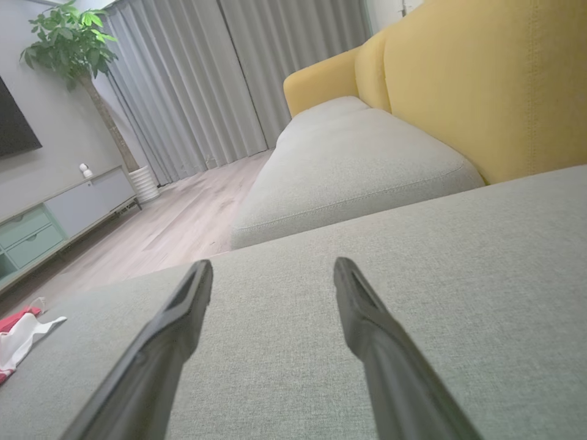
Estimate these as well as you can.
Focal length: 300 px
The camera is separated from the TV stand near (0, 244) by 1.711 metres.
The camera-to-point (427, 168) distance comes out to 0.644 metres.
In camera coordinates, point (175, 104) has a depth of 3.790 metres.
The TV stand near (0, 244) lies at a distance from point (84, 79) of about 2.116 metres.
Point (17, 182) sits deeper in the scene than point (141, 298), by 1.838 metres.
